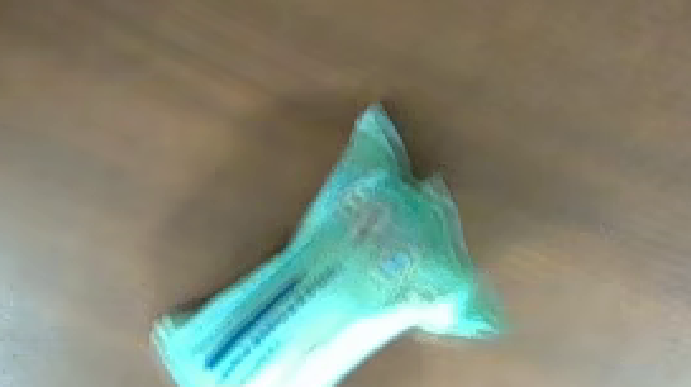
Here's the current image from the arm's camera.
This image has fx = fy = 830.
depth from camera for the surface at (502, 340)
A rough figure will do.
The z-distance from the camera to the surface at (502, 340) is 304 millimetres.
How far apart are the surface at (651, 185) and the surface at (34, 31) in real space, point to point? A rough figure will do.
A straight line from the surface at (651, 185) to the surface at (34, 31) would be 220 millimetres long.
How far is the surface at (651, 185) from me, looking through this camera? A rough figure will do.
The distance from the camera to the surface at (651, 185) is 286 millimetres.
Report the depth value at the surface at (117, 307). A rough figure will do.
The camera's distance to the surface at (117, 307) comes out to 313 millimetres.
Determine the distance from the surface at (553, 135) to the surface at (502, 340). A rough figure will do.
In the real scene, the surface at (553, 135) and the surface at (502, 340) are separated by 77 millimetres, point to point.
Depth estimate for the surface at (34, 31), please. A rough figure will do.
The estimated depth of the surface at (34, 31) from the camera is 288 millimetres.
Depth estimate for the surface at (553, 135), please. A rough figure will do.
From the viewpoint of this photo, the surface at (553, 135) is 285 millimetres away.
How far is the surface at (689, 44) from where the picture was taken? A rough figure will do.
In this image, the depth of the surface at (689, 44) is roughly 274 millimetres.
